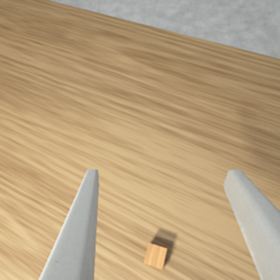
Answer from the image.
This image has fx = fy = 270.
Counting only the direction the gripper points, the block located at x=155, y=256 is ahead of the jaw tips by 102 millimeters.
